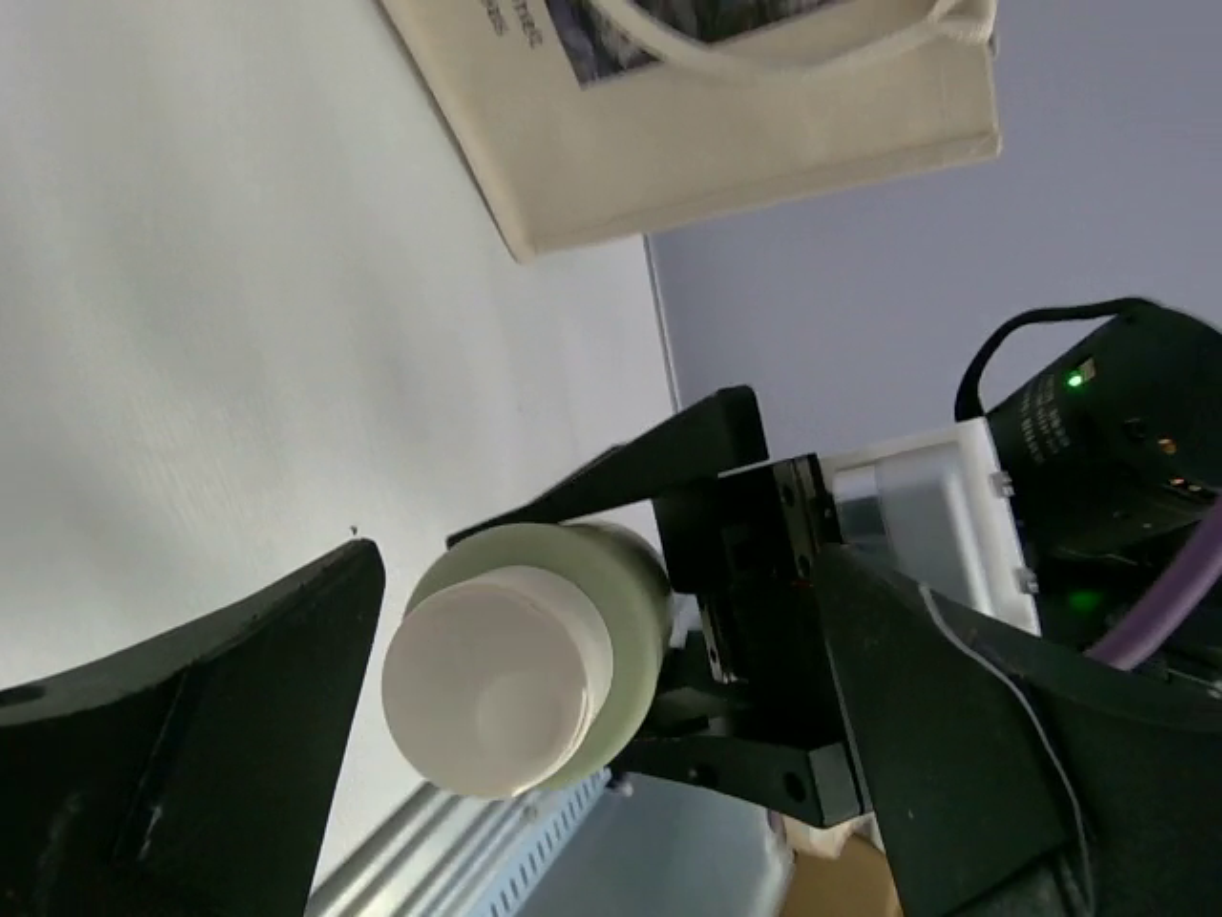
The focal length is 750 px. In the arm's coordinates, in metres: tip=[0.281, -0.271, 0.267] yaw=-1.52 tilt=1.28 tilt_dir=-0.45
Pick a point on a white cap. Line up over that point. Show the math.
White cap: at (527, 673)
Where the gripper would land: (37, 556)
Error right in the image ≈ -0.009 m, after correcting for the viewing angle (in raw pixels, the point is right of the landing spot)
Error up in the image ≈ -0.022 m
Image right, in the arm's axes = (cos(yaw), sin(yaw)) = (cos(-1.52), sin(-1.52)) = (0.051, -0.999)
Image up, in the arm's axes = (-sin(yaw), cos(yaw)) = (0.999, 0.051)
Move = error right × image right + error up × image up = -0.009 × (0.051, -0.999) + (-0.022) × (0.999, 0.051) = (-0.022, 0.008) m
New position = tip + move = (0.281, -0.271) + (-0.022, 0.008) = (0.259, -0.263) m
Length of the move = √((-0.022)² + 0.008²) = 0.023 m
Lined up to begin with (within 0.02 m)? 0.023 ≥ 0.02, so no
